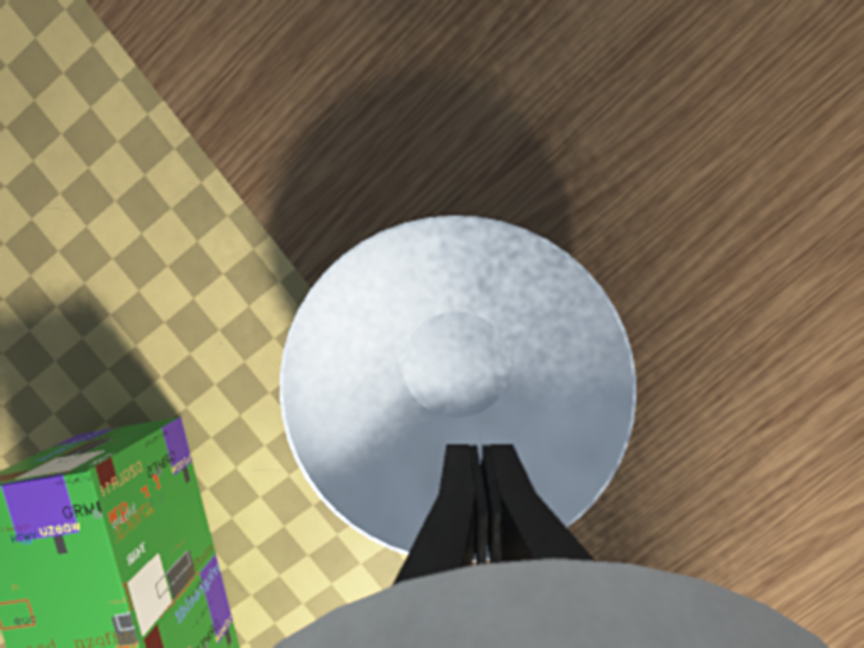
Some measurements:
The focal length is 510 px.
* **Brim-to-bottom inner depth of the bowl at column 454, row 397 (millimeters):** 61 millimeters
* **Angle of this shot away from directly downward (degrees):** 9°
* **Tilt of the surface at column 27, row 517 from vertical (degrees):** 90°
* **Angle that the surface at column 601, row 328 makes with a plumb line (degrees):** 23°
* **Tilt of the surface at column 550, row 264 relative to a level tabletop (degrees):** 67°
